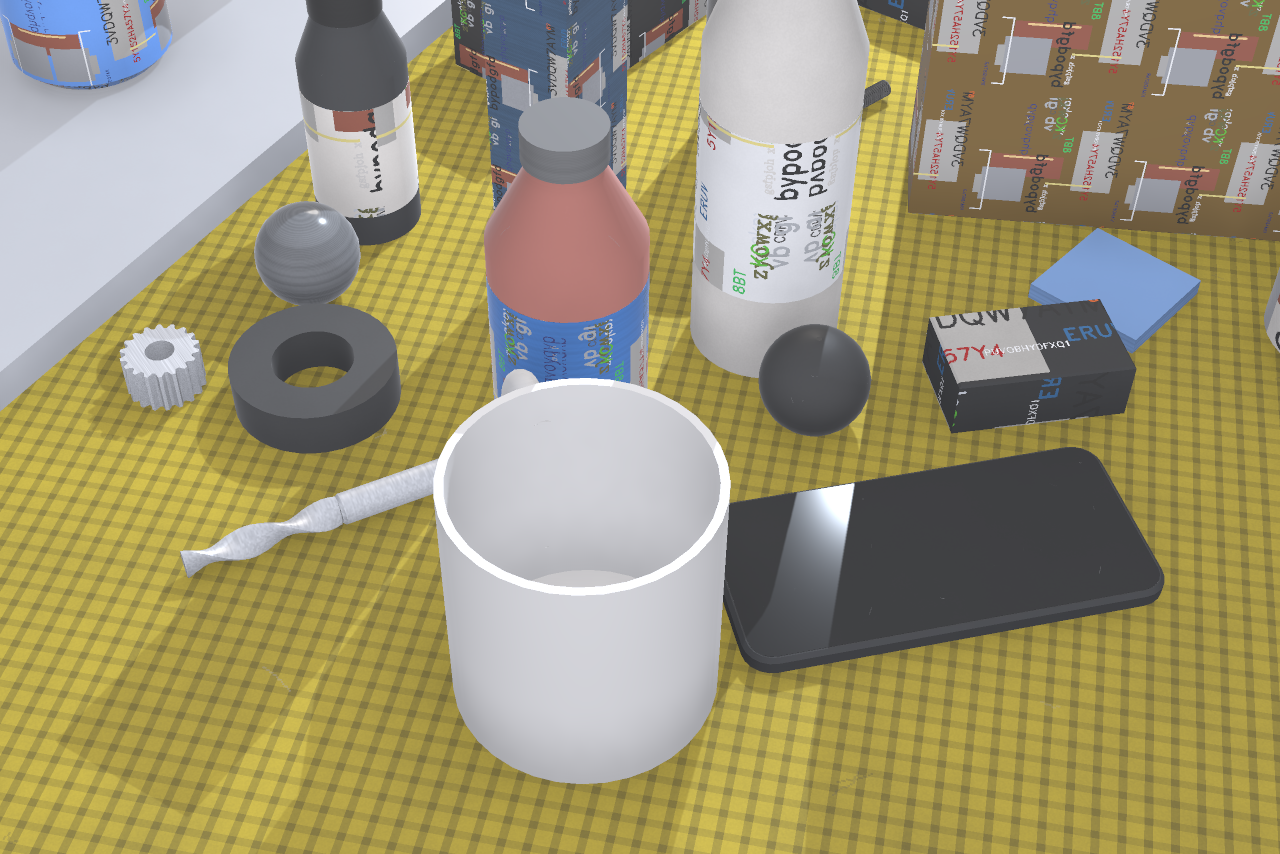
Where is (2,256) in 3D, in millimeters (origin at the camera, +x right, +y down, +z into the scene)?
(-263, -70, 750)

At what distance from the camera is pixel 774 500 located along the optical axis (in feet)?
2.198

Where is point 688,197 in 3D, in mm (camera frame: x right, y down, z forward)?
(22, -102, 809)

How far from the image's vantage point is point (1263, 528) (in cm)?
67.4

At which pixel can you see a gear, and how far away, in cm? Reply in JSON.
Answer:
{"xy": [163, 367], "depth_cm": 70.3}

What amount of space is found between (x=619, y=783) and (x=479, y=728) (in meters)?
0.049

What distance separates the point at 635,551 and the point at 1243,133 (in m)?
0.322

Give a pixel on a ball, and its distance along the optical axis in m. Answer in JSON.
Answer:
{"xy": [814, 380], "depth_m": 0.675}

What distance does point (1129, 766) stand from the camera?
0.599 metres

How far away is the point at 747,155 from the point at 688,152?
0.598ft

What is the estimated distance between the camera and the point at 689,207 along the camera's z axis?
804 mm

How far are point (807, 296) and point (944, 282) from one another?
0.095m

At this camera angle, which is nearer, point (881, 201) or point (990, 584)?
point (990, 584)

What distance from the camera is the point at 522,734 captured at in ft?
1.903

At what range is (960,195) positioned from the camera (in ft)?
2.599

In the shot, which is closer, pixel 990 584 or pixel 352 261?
pixel 990 584

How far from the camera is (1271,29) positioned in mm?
719

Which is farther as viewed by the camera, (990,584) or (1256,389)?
(1256,389)

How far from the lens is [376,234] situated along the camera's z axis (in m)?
0.780
